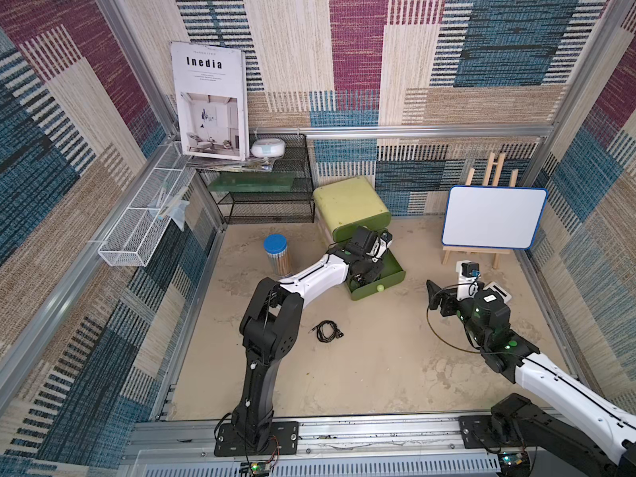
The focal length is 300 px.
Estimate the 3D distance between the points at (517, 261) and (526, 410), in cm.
59.7
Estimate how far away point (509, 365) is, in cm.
57.4
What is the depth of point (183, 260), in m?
1.013
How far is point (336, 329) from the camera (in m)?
0.917
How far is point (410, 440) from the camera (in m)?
0.750
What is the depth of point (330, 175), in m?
1.118
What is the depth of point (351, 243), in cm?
77.3
